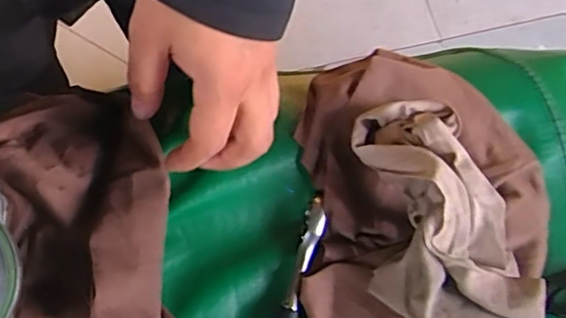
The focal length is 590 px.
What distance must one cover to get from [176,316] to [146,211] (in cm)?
7.2

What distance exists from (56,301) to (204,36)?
21.1 centimetres

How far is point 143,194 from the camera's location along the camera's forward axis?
0.366 meters

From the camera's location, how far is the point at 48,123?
0.398 meters

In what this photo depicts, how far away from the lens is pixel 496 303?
386 mm

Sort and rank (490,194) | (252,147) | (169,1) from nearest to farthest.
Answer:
1. (169,1)
2. (252,147)
3. (490,194)

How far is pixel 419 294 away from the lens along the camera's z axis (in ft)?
1.227

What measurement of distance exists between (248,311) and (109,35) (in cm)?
88.8

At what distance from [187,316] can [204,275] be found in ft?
0.096

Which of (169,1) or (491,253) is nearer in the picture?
(169,1)

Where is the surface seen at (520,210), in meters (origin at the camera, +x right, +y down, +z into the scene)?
(0.151, 0.033, 0.418)

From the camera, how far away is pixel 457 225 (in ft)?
1.230

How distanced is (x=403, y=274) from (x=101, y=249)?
0.185 meters

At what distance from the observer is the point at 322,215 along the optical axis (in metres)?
0.402

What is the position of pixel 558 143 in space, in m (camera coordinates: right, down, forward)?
(0.194, -0.012, 0.462)

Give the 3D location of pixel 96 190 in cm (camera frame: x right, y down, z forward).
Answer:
(-12.3, 2.1, 37.6)

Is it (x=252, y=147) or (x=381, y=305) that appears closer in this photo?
(x=252, y=147)

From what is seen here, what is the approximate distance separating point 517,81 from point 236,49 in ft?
0.883

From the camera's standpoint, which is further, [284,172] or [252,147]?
[284,172]

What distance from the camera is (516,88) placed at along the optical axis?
48.3cm

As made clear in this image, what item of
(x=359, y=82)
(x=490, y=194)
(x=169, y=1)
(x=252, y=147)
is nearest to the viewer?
(x=169, y=1)

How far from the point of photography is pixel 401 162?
1.237 feet

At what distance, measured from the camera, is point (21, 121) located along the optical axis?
39.3 centimetres
